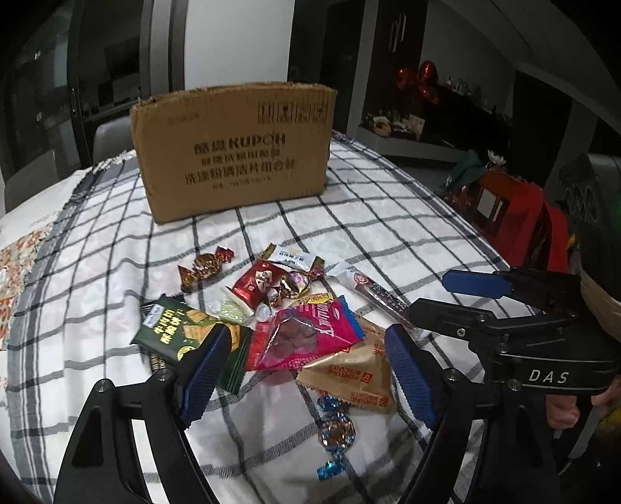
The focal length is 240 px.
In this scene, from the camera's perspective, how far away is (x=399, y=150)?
215.3 centimetres

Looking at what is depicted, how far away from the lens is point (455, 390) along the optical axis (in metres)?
0.06

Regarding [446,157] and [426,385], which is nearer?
[426,385]

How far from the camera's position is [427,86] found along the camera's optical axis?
1.78m

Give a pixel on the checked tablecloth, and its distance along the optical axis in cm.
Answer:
[388, 216], 30.9 cm

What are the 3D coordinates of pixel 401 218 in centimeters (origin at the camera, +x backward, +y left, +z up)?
(-31.1, -13.1, 6.3)

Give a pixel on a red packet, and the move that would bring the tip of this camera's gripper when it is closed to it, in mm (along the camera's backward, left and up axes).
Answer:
(260, 285), offset (-58, 38, 18)

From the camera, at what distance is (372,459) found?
0.370ft

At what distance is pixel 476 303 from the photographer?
0.21m

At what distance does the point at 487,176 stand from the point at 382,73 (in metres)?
2.22

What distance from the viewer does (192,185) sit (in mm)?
240

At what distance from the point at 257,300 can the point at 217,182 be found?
155 millimetres

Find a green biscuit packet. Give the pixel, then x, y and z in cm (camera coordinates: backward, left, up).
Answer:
(174, 328), at (-14.8, 9.5, -4.6)

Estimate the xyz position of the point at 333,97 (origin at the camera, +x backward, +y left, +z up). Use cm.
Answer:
(-22.5, -2.9, 19.1)

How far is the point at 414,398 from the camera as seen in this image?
0.07 metres

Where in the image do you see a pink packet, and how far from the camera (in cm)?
(306, 337), 14.0 cm

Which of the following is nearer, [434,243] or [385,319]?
[385,319]

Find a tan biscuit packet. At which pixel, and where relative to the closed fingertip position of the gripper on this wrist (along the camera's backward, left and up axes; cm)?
(351, 378), offset (0.1, -2.6, -3.4)

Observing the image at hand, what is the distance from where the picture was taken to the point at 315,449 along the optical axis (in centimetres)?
11.8

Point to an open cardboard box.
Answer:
(232, 147)

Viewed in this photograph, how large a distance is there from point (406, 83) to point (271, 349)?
2.80m

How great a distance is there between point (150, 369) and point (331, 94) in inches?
12.52

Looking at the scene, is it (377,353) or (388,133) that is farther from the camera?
(388,133)
